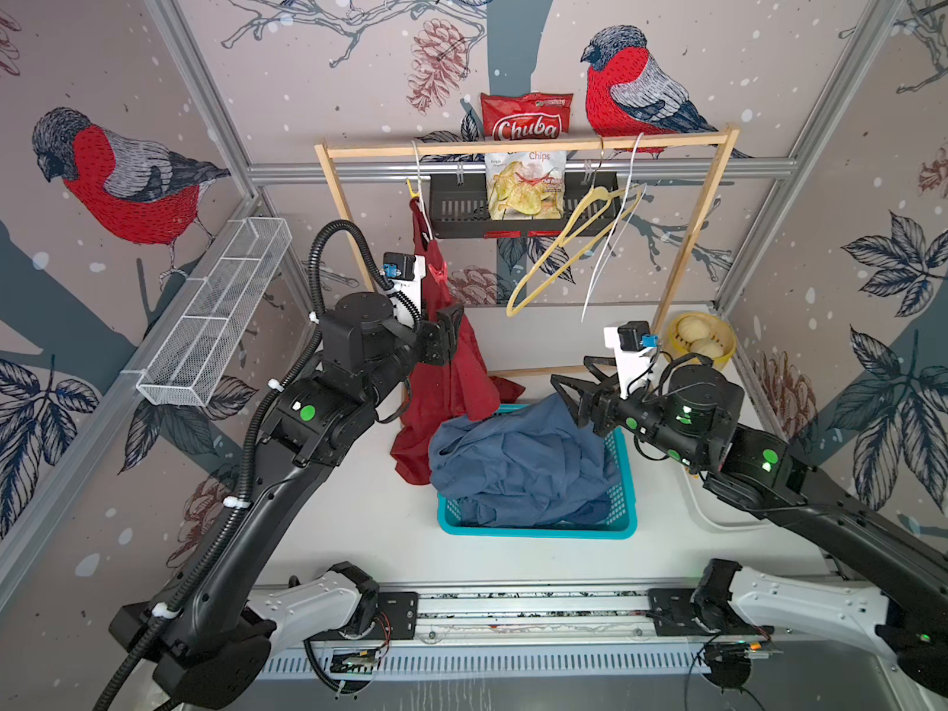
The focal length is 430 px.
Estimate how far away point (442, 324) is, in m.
0.534
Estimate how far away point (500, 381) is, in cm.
107.9
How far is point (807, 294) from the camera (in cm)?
94.4
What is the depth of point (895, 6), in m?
0.719
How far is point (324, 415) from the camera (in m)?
0.414
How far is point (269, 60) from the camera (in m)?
0.795
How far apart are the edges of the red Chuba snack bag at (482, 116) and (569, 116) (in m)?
0.174
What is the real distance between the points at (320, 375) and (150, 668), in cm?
67.1
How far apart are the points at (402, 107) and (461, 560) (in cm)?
90.6
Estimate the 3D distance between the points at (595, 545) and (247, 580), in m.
0.610
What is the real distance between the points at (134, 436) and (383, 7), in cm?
82.9
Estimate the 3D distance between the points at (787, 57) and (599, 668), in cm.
113.7
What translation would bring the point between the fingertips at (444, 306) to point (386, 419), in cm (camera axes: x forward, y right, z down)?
-9.9, -6.1, 14.8
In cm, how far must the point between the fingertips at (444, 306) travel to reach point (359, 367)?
21.6
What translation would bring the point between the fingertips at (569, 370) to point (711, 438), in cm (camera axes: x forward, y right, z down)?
-16.9, 12.2, 6.2
